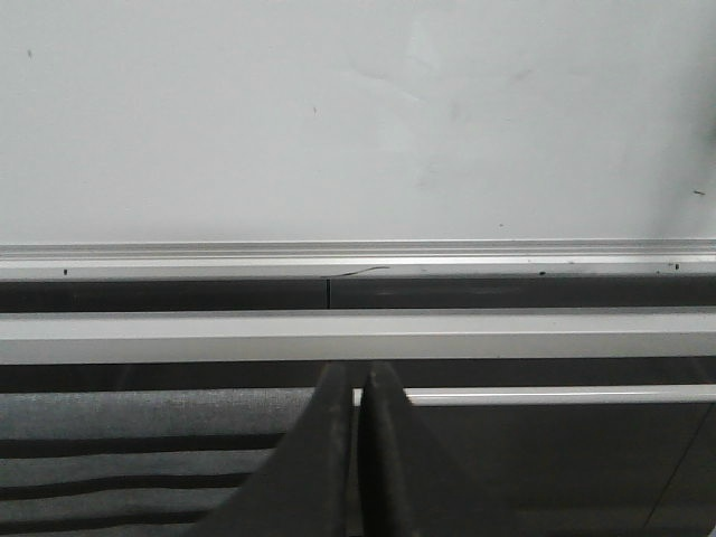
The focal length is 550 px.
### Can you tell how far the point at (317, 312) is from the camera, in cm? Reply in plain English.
The camera is 28.6 centimetres from the point at (317, 312).

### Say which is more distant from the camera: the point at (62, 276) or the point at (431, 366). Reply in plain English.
the point at (431, 366)

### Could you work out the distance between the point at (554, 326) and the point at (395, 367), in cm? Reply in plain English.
That's roughly 8.8 centimetres.

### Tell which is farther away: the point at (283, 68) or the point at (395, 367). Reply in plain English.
I'd go with the point at (395, 367).

